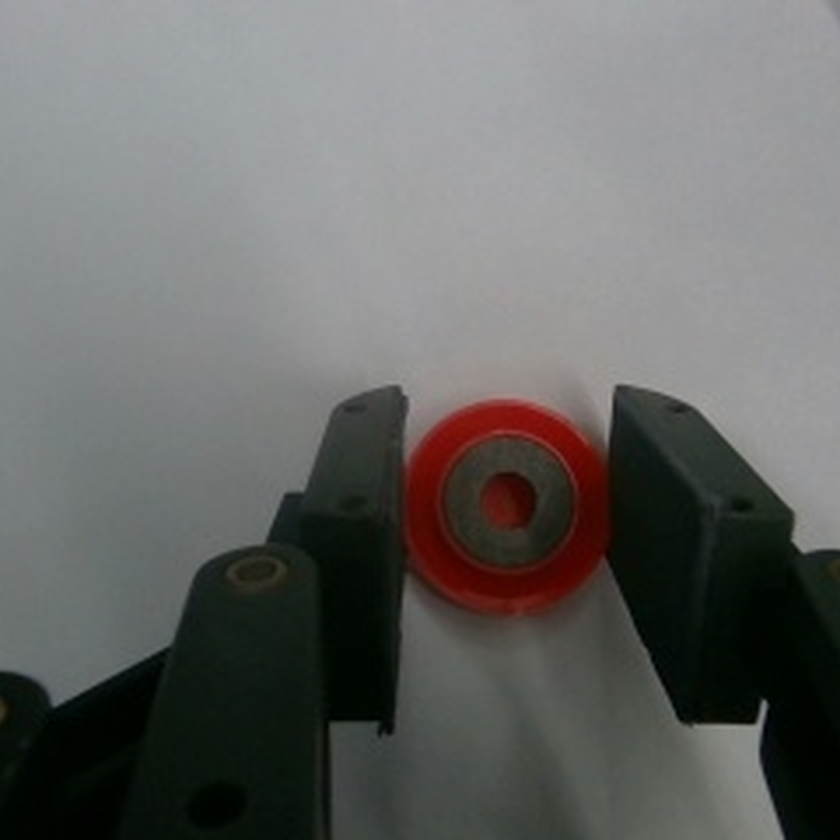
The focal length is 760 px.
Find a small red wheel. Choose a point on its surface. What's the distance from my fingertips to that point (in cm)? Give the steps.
Where the fingertips would meet: pixel (496, 463), depth ≈ 11.2 cm
Small red wheel: pixel (505, 474), depth ≈ 9.0 cm
Ahead = object depth - fingertip depth = 9.0 - 11.2 = -2.2 cm
Right of the fingertips ≈ -0.1 cm
Down from the fingertips ≈ 0.0 cm
Distance = √(ahead² + right² + down²) = √((-2.2)² + (-0.1)² + 0.0²) = 2.2 cm
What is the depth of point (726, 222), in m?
0.12
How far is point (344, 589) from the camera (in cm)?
7.2
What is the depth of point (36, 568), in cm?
11.3
